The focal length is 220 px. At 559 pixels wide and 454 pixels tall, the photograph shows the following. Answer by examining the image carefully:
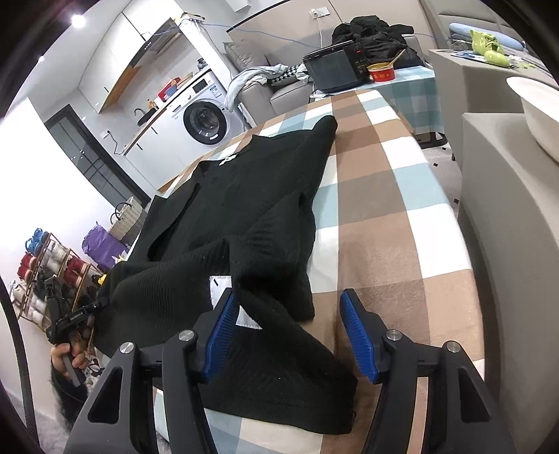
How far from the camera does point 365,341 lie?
0.242 ft

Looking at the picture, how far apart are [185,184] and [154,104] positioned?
112.74 inches

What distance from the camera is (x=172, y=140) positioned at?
2185 mm

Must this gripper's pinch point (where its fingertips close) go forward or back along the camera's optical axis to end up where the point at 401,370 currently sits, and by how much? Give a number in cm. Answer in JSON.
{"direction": "back", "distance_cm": 7.5}

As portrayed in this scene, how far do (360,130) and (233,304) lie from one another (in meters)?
0.318

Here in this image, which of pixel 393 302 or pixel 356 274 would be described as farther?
pixel 356 274

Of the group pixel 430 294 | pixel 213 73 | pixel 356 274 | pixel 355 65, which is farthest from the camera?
pixel 213 73

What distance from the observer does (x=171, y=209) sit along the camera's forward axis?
0.443 metres

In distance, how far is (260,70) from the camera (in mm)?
1336

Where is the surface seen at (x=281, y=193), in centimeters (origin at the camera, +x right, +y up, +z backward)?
(-0.8, 5.4, -25.1)

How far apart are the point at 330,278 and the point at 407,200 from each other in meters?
0.105

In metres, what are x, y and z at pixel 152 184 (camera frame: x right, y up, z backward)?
(-2.197, 0.892, -2.905)

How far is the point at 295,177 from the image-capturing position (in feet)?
0.838

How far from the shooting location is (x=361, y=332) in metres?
0.080

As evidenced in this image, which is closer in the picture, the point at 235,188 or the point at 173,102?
the point at 235,188

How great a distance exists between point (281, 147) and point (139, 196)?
3327mm

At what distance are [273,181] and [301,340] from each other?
209 mm

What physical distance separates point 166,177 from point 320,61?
2837mm

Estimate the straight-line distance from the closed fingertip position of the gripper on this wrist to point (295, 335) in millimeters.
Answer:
25

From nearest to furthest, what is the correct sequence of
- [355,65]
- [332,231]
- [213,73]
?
[332,231]
[355,65]
[213,73]

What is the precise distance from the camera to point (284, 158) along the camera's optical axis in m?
0.324

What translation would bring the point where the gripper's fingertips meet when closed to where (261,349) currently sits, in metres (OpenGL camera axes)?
(-0.021, -0.049, -0.022)

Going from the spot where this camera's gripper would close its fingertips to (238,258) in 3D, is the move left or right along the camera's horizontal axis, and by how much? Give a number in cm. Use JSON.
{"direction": "left", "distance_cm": 3.5}

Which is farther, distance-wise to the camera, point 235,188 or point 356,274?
point 235,188

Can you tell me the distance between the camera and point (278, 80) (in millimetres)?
1421

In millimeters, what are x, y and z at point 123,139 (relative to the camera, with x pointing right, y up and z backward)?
(-2578, 1575, -2345)

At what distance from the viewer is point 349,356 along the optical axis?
127mm
